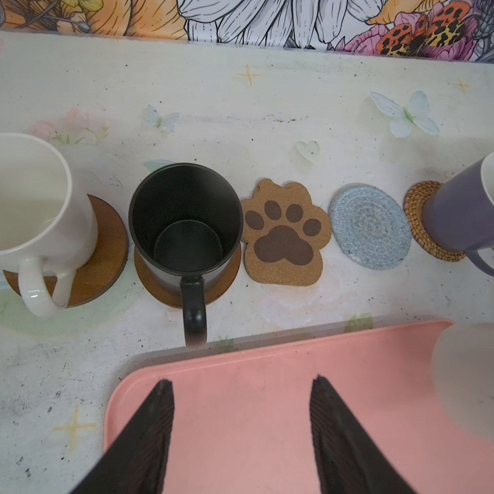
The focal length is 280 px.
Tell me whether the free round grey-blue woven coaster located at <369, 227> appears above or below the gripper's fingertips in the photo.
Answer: In the photo, the free round grey-blue woven coaster located at <369, 227> is above the gripper's fingertips.
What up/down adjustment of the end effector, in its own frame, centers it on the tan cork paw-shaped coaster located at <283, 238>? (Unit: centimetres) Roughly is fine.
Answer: The up/down offset of the tan cork paw-shaped coaster located at <283, 238> from the tool axis, in the gripper frame, is 5cm down.
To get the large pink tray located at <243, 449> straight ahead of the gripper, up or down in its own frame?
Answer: In the end effector's frame, pointing straight at the large pink tray located at <243, 449> requires the gripper to move down.
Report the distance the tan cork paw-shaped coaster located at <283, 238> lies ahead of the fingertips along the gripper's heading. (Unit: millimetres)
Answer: The tan cork paw-shaped coaster located at <283, 238> is 220mm ahead.
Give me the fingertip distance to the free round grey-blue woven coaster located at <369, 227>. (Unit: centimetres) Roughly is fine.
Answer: Around 30cm, I'd say.
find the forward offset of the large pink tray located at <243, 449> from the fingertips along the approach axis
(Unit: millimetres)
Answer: It's 79mm.
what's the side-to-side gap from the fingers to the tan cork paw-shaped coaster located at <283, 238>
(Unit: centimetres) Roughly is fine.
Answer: Probably 4cm right.
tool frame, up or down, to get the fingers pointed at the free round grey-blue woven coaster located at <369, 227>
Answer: For pointing at the free round grey-blue woven coaster located at <369, 227>, the required vertical shift in the gripper's frame is down.
